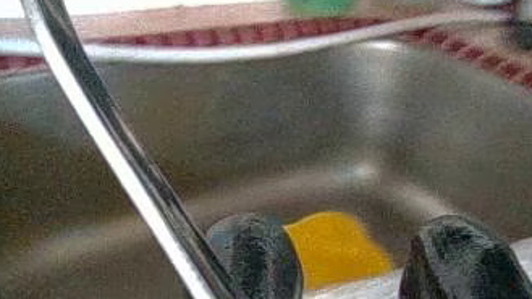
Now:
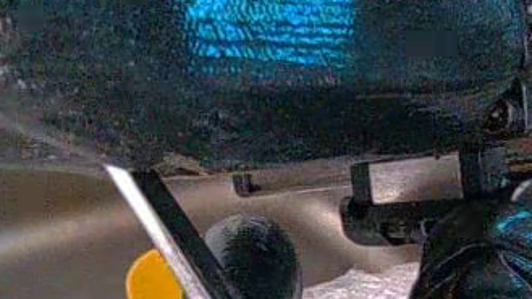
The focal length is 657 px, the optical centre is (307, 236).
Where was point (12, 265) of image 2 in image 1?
[136, 250]
